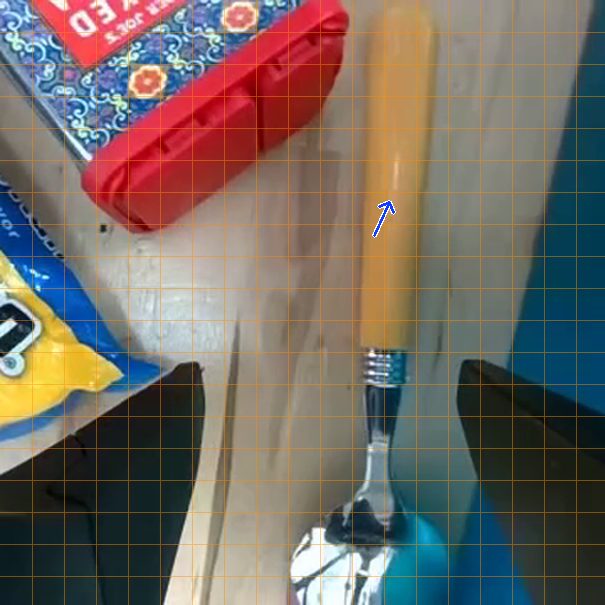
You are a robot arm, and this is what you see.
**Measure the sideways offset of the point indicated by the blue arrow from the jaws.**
16 millimetres right.

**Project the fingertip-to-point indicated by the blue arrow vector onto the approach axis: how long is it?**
About 53 millimetres.

